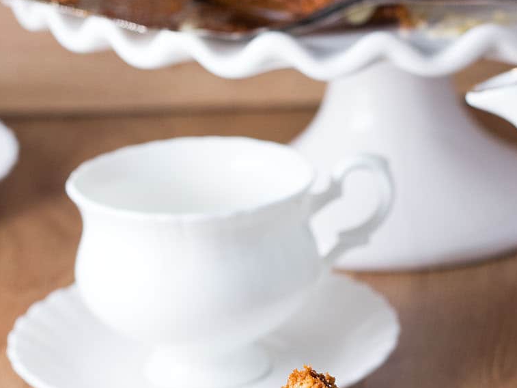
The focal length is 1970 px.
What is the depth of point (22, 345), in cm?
77.1
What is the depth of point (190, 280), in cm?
72.7
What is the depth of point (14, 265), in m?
0.901
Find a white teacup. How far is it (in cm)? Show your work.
Pixel: (206, 248)
Edge pixels: (80, 292), (390, 188)
Apparent size = sqrt((390 - 80)^2 + (292 - 188)^2) = 327 px
Physical size: about 12.4 cm
Distance = focal length * physical size / apparent size = 1970 * 12.4 / 327 = 74.7 cm
